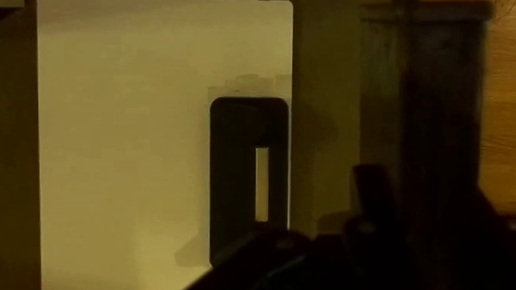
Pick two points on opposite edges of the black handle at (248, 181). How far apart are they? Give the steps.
True span ~ 6.0 cm
Edge pixels: (210, 181), (289, 181)
Span in pixels = 289 - 210 = 79 px
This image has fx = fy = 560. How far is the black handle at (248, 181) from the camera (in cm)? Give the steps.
Distance from the camera = focal length * true span / span in pixels = 560 * 6.0 / 79 = 42.5 cm
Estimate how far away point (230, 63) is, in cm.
43.5
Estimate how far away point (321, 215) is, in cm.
45.3
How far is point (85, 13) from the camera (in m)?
0.430
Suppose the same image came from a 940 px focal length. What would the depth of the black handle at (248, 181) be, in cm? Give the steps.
Distance from the camera = focal length * true span / span in pixels = 940 * 6.0 / 79 = 71.4 cm
